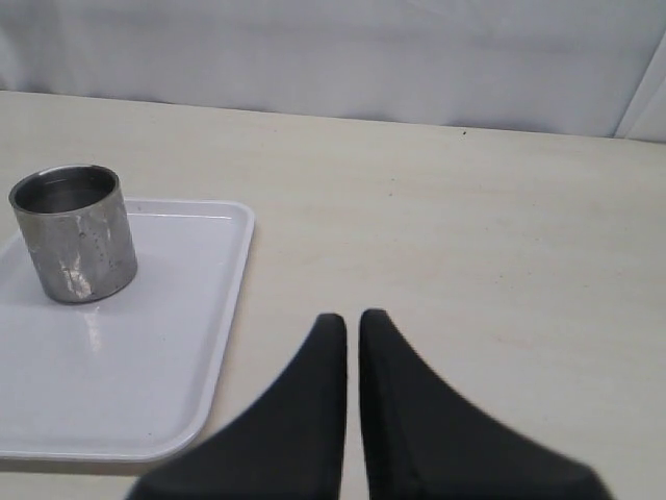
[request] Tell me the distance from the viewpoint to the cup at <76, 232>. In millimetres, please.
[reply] About 360 mm
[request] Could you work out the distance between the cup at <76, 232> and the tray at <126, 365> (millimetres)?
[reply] About 98 mm
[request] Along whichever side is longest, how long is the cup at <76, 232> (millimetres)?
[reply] About 106 mm
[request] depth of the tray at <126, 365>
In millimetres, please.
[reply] About 343 mm
